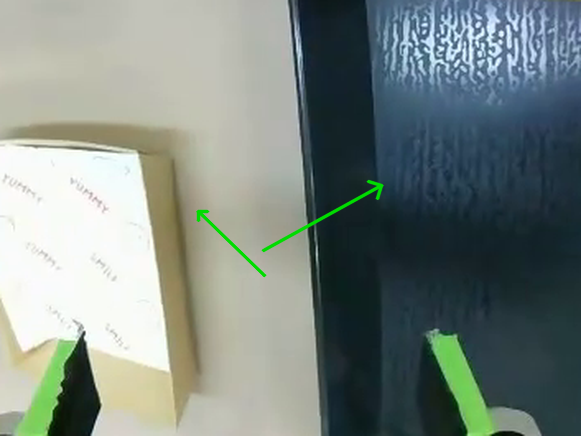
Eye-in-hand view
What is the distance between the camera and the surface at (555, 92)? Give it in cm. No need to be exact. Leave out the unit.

19

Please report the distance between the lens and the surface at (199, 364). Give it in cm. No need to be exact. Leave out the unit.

31

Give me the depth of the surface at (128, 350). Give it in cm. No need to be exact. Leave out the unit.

32

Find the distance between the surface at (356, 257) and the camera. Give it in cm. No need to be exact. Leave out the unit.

23

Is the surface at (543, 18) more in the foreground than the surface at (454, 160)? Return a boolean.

true

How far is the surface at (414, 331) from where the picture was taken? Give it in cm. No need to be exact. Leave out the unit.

24

